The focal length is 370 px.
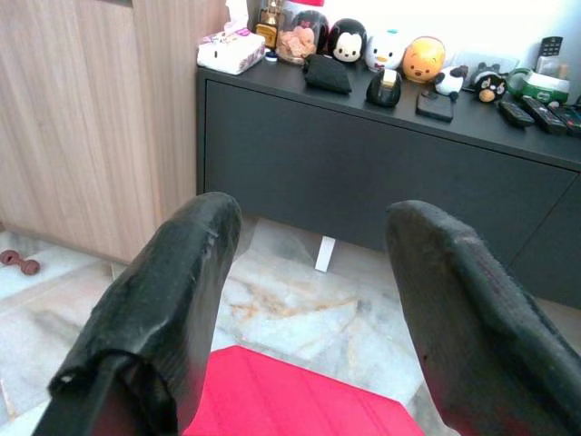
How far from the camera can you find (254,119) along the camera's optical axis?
2.673 feet

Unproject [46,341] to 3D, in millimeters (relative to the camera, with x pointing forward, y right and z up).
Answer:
(839, -557, -302)

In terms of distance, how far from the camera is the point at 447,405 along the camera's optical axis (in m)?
0.07

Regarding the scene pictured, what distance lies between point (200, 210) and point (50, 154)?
884 mm

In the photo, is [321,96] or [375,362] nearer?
[321,96]

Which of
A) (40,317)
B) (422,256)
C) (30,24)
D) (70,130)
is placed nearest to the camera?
(422,256)

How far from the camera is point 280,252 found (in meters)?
1.19

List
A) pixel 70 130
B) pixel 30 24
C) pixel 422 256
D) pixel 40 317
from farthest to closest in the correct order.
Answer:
pixel 40 317 → pixel 70 130 → pixel 30 24 → pixel 422 256

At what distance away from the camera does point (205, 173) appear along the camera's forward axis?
0.93 m

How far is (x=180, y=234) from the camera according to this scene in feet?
0.22

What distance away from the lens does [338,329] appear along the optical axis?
994mm

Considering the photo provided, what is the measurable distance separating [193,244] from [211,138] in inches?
32.91

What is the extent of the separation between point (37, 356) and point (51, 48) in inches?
25.51

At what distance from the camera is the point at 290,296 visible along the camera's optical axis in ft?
3.47

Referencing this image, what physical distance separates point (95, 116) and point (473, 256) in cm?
78.0

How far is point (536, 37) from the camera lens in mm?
948

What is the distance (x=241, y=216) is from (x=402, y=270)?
45 millimetres

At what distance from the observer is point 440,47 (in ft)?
3.08

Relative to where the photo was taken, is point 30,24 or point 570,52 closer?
point 30,24

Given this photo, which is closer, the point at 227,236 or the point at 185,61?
the point at 227,236

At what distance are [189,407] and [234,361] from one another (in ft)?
1.19

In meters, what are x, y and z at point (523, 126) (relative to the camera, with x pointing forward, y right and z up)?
(0.803, 0.520, 0.187)

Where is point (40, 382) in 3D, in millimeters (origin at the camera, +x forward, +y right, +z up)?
(771, -524, -363)
